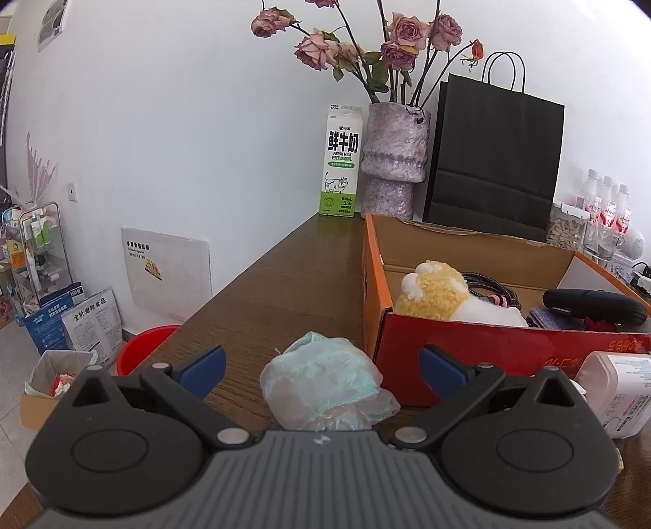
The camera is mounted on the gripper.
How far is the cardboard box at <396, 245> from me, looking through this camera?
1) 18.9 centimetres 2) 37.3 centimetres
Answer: 2
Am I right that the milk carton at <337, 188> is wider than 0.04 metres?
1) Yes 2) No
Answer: 1
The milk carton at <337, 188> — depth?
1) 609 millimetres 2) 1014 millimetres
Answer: 1
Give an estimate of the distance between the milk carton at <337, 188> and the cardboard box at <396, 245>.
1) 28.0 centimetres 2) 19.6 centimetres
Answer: 1
